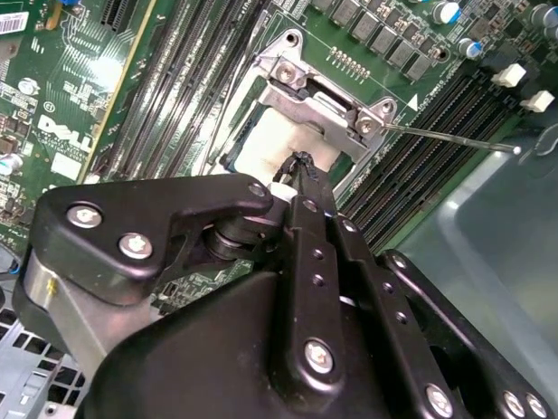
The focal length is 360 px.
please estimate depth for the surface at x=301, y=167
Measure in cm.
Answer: approximately 15.9 cm
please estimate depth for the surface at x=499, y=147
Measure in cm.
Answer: approximately 11.7 cm
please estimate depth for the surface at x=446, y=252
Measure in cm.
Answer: approximately 19.0 cm
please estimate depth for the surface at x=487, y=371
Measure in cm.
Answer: approximately 8.9 cm
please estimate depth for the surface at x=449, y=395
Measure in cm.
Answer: approximately 7.0 cm
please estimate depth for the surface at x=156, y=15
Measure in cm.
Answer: approximately 13.2 cm
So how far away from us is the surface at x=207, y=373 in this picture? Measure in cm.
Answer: approximately 6.0 cm
